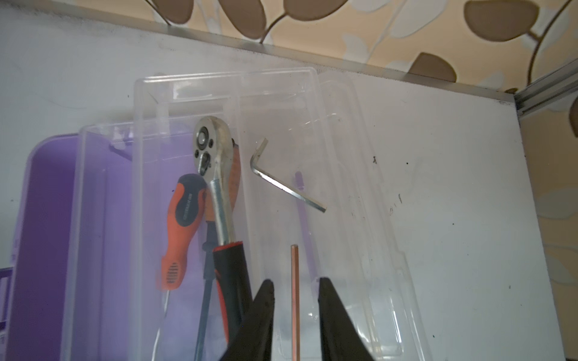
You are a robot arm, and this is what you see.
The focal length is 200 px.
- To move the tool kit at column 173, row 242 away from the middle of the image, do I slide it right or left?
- Left
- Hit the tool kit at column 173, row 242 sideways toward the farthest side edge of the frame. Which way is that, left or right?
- Right
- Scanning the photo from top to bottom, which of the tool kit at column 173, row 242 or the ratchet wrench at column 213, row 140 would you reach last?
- The tool kit
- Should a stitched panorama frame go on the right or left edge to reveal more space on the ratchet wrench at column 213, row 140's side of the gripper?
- Left
